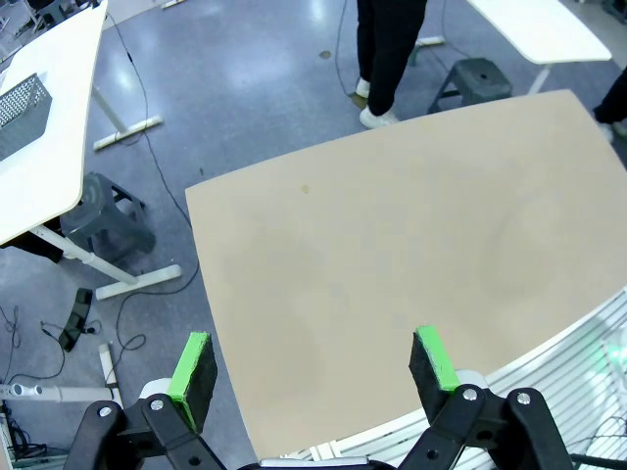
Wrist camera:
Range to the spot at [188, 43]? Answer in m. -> The spot at [188, 43] sits about 2.3 m away.
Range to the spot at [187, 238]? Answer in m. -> The spot at [187, 238] sits about 1.7 m away.
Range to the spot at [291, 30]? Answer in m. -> The spot at [291, 30] sits about 2.2 m away.
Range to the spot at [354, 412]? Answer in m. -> The spot at [354, 412] sits about 0.6 m away.
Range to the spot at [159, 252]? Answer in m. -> The spot at [159, 252] sits about 1.7 m away.
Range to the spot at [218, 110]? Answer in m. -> The spot at [218, 110] sits about 2.0 m away.
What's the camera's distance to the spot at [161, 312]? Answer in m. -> 1.6 m, roughly.
